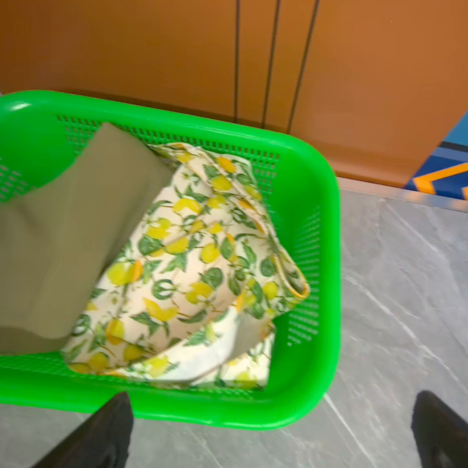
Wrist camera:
**Which side, right or left, should the arm veer to avoid clipping the green basket @ (16, 141)?
[1] left
[2] right**
[2]

**Would taping a card over the left half of the image leave the cloth @ (13, 263) mostly uncovered?
[1] yes
[2] no**
[2]

**Does dragging the green basket @ (16, 141) leftward take it away from the middle of the image?
[1] yes
[2] no**
[1]

